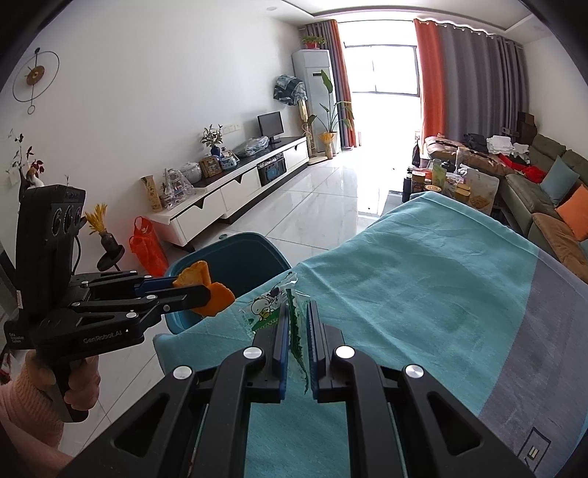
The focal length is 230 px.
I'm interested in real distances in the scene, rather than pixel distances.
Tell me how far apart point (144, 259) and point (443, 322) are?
1.627m

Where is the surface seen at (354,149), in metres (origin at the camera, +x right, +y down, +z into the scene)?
(0.931, -1.678, 3.236)

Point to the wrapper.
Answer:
(273, 307)

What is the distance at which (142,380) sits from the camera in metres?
0.843

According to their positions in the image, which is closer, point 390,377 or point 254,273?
point 390,377

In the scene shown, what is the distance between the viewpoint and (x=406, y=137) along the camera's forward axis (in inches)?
113.99

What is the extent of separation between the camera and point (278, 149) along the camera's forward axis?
2.167 m

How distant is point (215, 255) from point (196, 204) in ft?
4.310

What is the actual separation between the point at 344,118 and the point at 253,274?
11.056 feet

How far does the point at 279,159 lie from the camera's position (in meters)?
2.162

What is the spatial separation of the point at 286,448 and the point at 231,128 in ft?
7.972

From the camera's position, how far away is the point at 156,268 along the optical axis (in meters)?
1.370

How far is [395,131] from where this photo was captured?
2936 mm

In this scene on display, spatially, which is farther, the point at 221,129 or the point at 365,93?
the point at 365,93

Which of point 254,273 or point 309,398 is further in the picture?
point 254,273

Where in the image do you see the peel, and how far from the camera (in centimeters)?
[220, 299], 17.5 centimeters

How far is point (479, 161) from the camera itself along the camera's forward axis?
53.43 inches

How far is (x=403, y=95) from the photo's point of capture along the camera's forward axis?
249.2 centimetres

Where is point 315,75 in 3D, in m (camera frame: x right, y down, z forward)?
(0.276, -2.466, 2.389)
